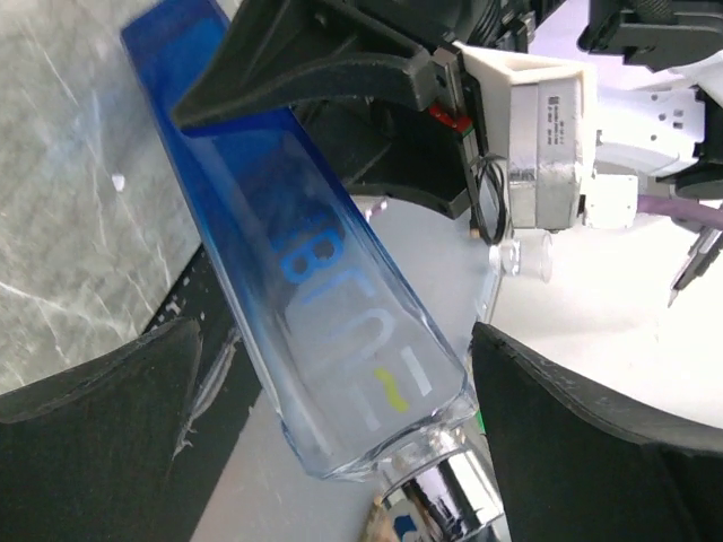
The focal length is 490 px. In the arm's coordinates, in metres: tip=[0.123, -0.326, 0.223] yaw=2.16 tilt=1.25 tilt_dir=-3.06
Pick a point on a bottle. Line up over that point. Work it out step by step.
Bottle: at (364, 377)
Spot straight below the gripper: (265, 328)
Offset right in the image ≈ 0.009 m
Offset up in the image ≈ -0.015 m
Image right, in the arm's axes = (cos(yaw), sin(yaw)) = (cos(2.16), sin(2.16)) = (-0.556, 0.831)
Image up, in the arm's axes = (-sin(yaw), cos(yaw)) = (-0.831, -0.556)
Move = offset right · image right + offset up · image up = 0.009 · (-0.556, 0.831) + (-0.015) · (-0.831, -0.556) = (0.007, 0.016) m
Goal = tip + move = (0.123, -0.326) + (0.007, 0.016) = (0.130, -0.310) m
Length of the move = √(0.007² + 0.016²) = 0.017 m
Lined up before moving (within 0.02 m)? 0.017 < 0.02, so yes
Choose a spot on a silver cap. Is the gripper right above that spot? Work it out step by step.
Silver cap: at (444, 505)
Spot straight below the gripper: (265, 328)
Offset right in the image ≈ 0.015 m
Offset up in the image ≈ -0.050 m
Image right, in the arm's axes = (cos(yaw), sin(yaw)) = (cos(2.16), sin(2.16)) = (-0.556, 0.831)
Image up, in the arm's axes = (-sin(yaw), cos(yaw)) = (-0.831, -0.556)
Move = offset right · image right + offset up · image up = 0.015 · (-0.556, 0.831) + (-0.050) · (-0.831, -0.556) = (0.033, 0.040) m
Goal = tip + move = (0.123, -0.326) + (0.033, 0.040) = (0.156, -0.286) m
Length of the move = √(0.033² + 0.040²) = 0.052 m
Lined up (within 0.02 m)? 0.052 ≥ 0.02, so no
